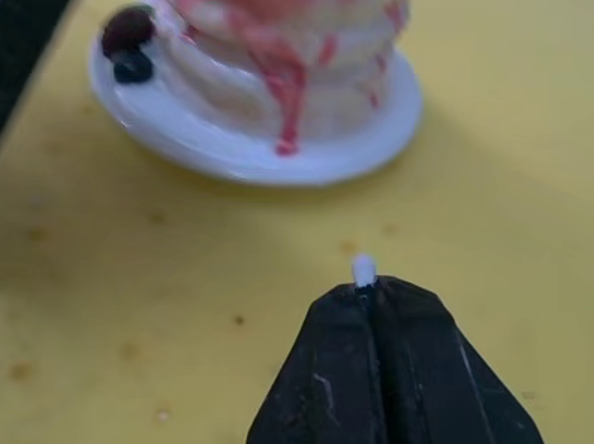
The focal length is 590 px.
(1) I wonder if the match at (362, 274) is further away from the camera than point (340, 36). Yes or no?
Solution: No.
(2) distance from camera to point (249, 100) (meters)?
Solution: It's 0.185 meters away.
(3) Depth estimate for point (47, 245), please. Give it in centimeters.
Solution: I'd say 16.7 centimeters.
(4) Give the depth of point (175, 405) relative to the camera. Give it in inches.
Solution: That's 5.7 inches.
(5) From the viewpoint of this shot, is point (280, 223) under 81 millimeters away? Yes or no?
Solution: No.
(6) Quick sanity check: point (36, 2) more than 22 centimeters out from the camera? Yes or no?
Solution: No.
